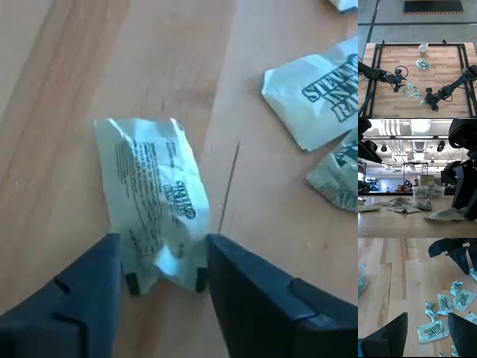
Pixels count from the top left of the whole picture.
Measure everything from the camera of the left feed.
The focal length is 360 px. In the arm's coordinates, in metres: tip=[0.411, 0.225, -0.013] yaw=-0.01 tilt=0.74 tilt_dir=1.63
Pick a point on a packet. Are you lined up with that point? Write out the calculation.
Packet: pixel (166, 258)
Going straight down, the gripper lands at: (171, 253)
Offset right in the picture ≈ -0.002 m
Offset up in the picture ≈ -0.003 m
Picture right, in the arm's axes = (cos(yaw), sin(yaw)) = (cos(-0.01), sin(-0.01)) = (1.000, -0.010)
Picture up, in the arm's axes = (-sin(yaw), cos(yaw)) = (0.010, 1.000)
Move = offset right · picture right + offset up · picture up = -0.002 · (1.000, -0.010) + (-0.003) · (0.010, 1.000) = (-0.002, -0.003) m
Goal = tip + move = (0.411, 0.225) + (-0.002, -0.003) = (0.409, 0.222) m
Length of the move = √((-0.002)² + (-0.003)²) = 0.004 m
Lined up (within 0.02 m)? 0.004 < 0.02, so yes
